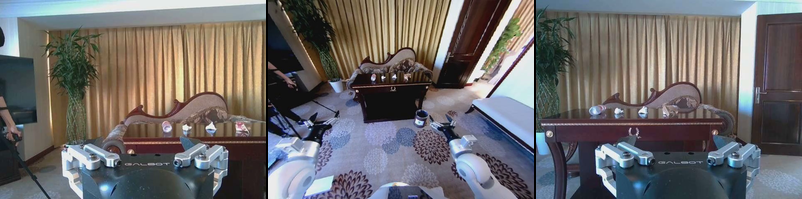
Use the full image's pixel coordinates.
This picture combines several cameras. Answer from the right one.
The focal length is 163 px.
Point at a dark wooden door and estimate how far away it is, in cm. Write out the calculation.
Pixel: (779, 83)
Endpoints: (776, 14), (776, 154)
Apparent span = 154 - 14 = 140 px
Real span: about 198.9 cm
Depth = focal length * real span / apparent span = 163 * 198.9 / 140 = 231.6 cm
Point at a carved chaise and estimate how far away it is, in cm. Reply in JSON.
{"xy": [673, 96], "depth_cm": 260.3}
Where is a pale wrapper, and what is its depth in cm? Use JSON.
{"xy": [669, 110], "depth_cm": 122.6}
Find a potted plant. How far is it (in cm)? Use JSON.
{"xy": [548, 66], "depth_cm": 233.5}
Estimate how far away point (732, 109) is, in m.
3.366
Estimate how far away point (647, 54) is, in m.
3.146
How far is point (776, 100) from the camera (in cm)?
232.7
